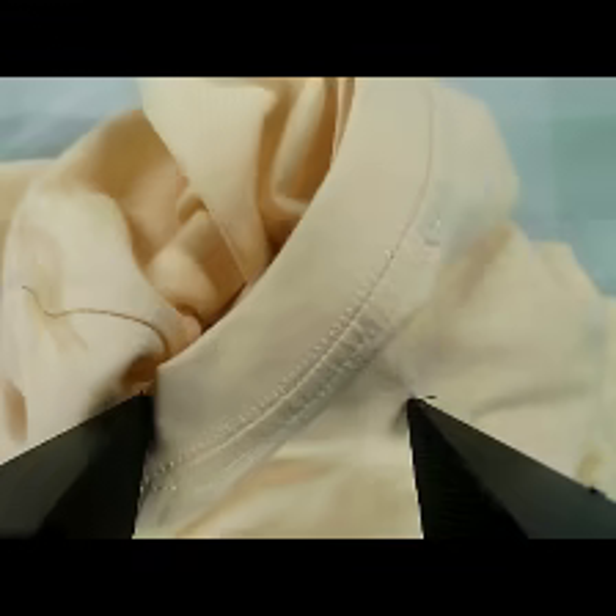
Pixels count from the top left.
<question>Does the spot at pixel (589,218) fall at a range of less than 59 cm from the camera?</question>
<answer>yes</answer>
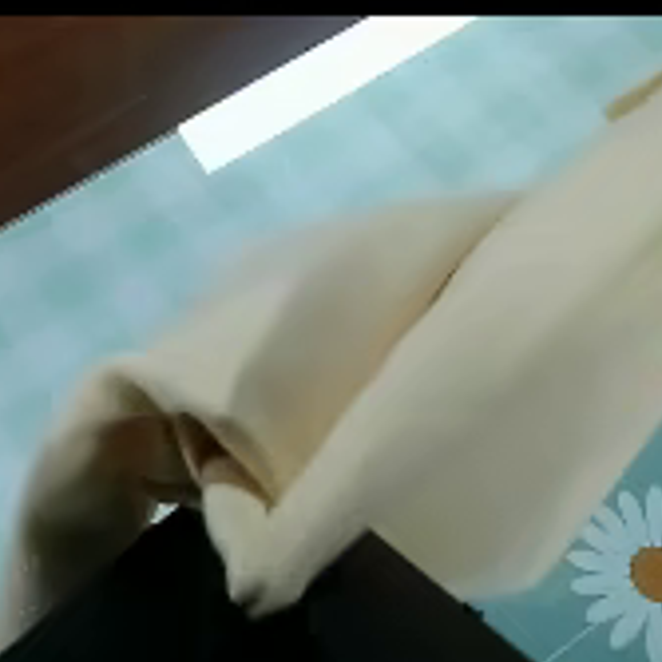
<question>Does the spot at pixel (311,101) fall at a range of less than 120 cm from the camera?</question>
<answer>yes</answer>
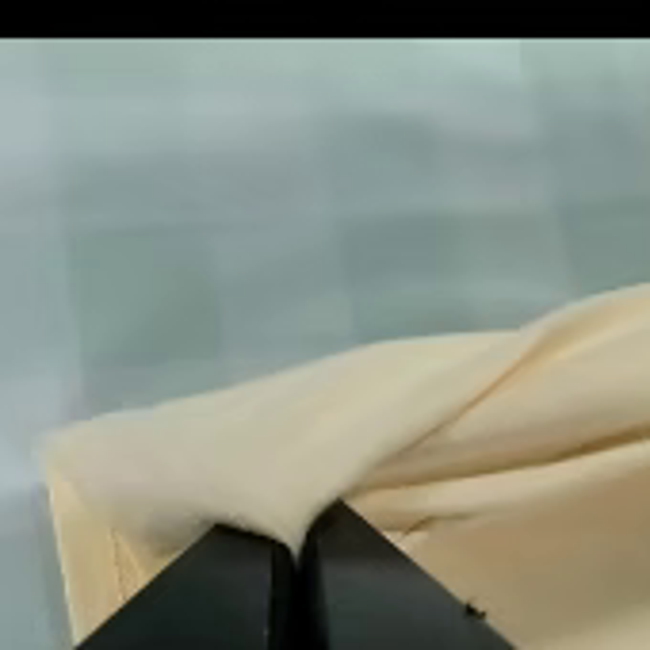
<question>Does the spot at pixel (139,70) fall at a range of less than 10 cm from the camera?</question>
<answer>no</answer>
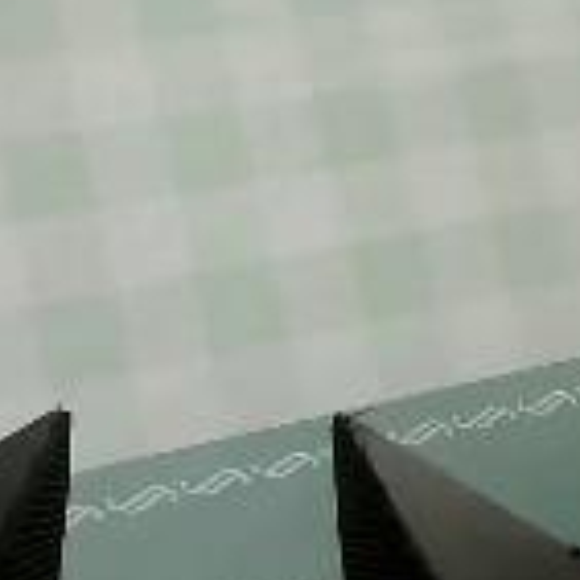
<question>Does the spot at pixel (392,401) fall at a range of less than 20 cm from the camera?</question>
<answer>no</answer>
